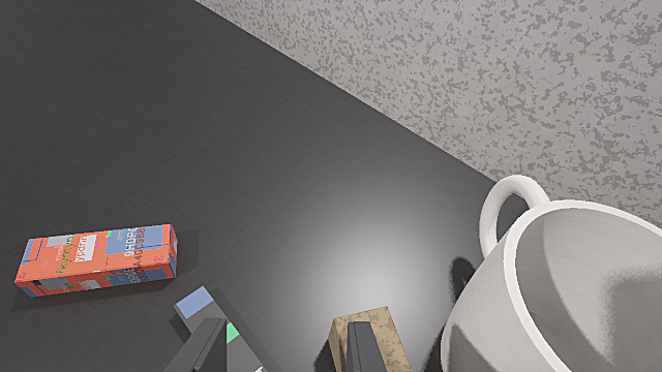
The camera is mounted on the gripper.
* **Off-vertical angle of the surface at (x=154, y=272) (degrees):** 0 degrees
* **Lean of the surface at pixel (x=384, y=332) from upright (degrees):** 90 degrees
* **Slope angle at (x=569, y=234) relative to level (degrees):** 89 degrees
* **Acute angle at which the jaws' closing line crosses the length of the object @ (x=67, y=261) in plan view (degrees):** 13 degrees
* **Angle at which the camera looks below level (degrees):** 49 degrees
